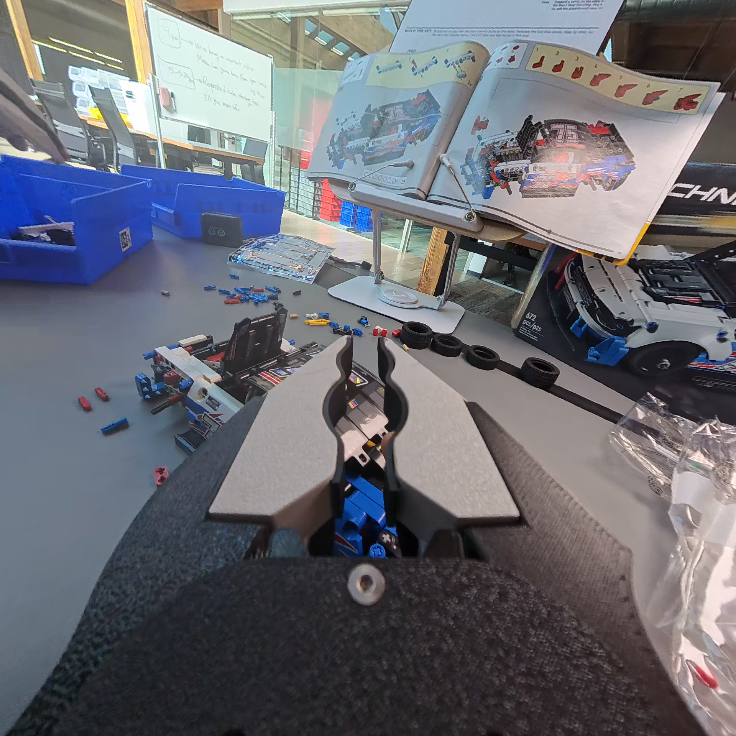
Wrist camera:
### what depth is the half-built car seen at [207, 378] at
22.3 centimetres.

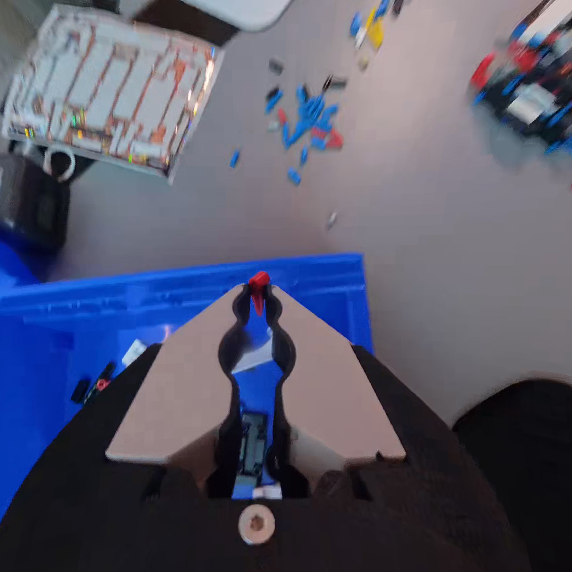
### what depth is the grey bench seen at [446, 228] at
30.4 centimetres.

